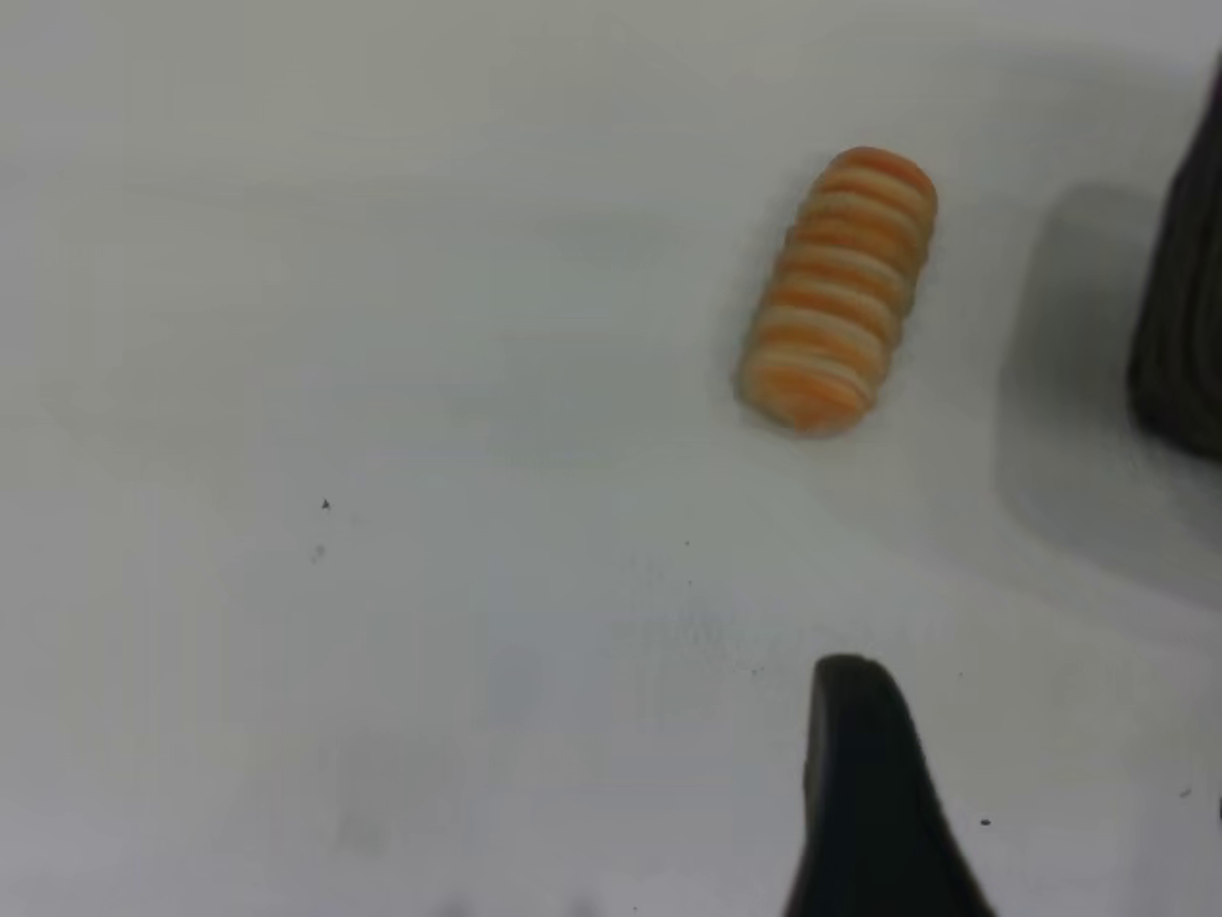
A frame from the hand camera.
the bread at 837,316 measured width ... 0.064 m.
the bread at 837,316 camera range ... 0.507 m.
